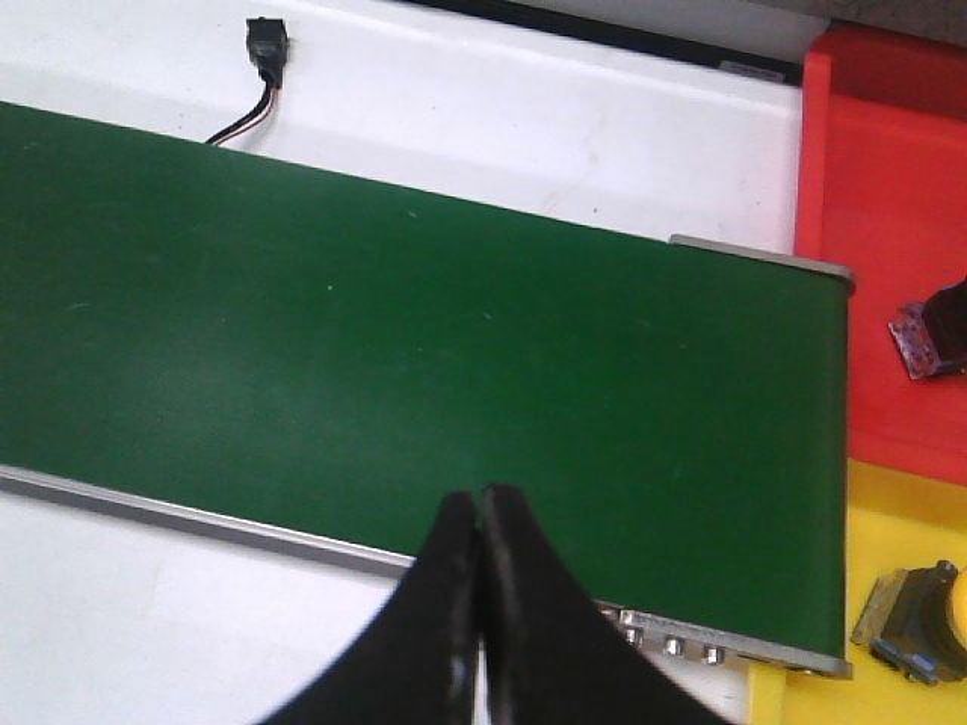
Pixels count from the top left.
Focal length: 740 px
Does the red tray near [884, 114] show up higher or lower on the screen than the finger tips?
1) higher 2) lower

1)

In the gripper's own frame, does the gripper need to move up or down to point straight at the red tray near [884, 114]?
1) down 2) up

2)

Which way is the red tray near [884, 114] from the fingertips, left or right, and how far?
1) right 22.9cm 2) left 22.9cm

1)

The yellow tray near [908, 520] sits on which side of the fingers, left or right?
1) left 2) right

2)

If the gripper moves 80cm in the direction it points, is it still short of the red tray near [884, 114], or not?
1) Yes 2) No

2)

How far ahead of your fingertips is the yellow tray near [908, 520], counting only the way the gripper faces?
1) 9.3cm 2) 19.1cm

2)

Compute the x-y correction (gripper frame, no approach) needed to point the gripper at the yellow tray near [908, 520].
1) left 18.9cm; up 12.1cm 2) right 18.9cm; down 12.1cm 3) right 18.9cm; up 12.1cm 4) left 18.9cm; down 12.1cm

2)

